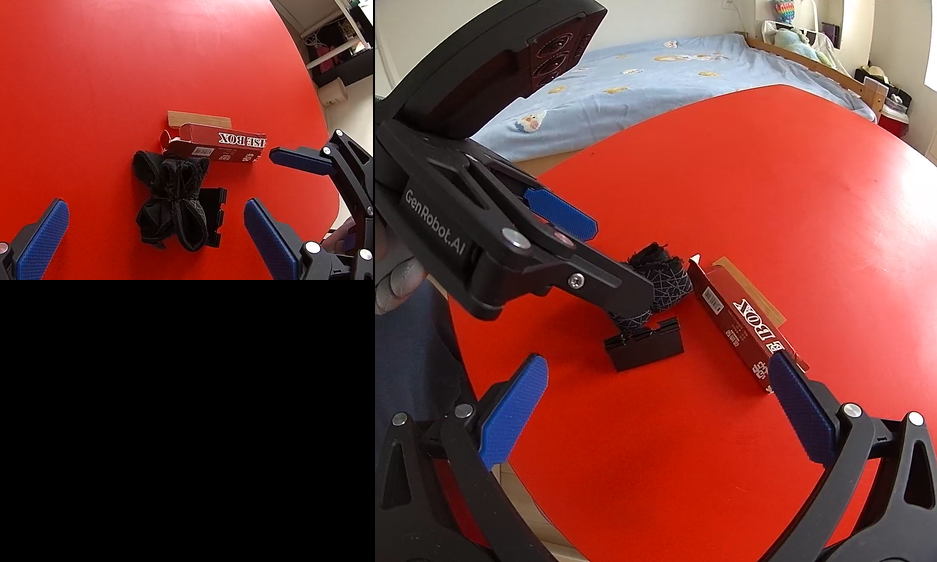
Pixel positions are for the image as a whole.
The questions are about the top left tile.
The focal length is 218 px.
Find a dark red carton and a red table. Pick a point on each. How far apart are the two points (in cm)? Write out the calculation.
Dark red carton: pixel (225, 147), depth ≈ 15.6 cm
Red table: pixel (48, 62), depth ≈ 13.4 cm
Offset across the image ≈ 14.1 cm
Depth offset = 15.6 - 13.4 = 2.2 cm
Distance = sqrt(offset across the image^2 + depth offset^2) = sqrt(14.1^2 + 2.2^2) = 14.3 cm
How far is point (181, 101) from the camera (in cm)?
17.0
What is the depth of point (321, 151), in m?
0.135
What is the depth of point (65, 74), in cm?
13.7
